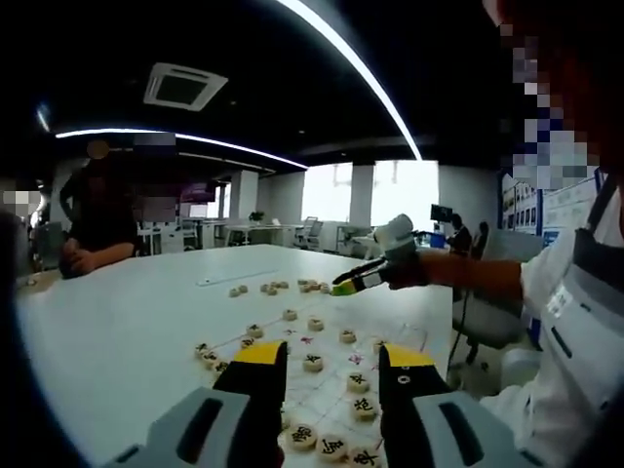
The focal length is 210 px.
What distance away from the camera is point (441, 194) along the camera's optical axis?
156.24 inches

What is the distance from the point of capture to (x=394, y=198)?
458.3 cm

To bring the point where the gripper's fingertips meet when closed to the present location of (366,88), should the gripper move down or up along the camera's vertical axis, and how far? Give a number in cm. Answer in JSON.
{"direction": "up", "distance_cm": 227.0}

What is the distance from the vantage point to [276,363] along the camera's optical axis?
0.08 m

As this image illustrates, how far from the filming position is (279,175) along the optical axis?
260.79 inches

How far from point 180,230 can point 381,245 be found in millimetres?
3221

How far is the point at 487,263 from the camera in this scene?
333 mm

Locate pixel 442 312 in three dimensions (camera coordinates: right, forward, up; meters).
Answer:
(0.269, 0.408, -0.146)

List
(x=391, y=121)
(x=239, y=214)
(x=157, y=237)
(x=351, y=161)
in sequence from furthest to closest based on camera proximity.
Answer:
(x=239, y=214) → (x=351, y=161) → (x=391, y=121) → (x=157, y=237)

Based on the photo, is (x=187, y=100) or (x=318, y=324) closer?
(x=318, y=324)

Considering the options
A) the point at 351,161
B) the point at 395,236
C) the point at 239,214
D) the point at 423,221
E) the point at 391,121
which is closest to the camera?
the point at 395,236

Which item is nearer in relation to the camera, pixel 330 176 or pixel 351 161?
pixel 351 161

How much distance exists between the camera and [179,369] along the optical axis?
179 millimetres

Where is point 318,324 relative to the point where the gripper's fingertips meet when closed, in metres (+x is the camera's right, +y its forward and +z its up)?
(-0.011, 0.213, -0.077)

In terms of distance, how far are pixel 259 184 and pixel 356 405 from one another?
25.224ft

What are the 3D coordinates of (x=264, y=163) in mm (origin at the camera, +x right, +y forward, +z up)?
(-1930, 5880, 2719)

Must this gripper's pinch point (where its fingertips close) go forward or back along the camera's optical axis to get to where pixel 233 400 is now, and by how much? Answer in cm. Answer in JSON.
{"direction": "back", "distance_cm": 7.3}

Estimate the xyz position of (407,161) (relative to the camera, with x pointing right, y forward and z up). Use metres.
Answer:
(1.947, 4.353, 2.121)

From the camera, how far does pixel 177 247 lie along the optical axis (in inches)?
97.87

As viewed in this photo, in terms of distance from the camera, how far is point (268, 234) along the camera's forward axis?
14.422 ft

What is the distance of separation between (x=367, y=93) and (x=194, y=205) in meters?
3.17

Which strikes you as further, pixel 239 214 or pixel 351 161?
pixel 239 214

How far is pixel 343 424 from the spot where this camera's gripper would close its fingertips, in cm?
12.0

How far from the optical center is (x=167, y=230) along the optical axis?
2340 millimetres

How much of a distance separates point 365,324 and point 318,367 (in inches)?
6.18

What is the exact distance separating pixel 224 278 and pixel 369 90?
2.96 m

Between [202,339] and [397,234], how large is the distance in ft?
1.24
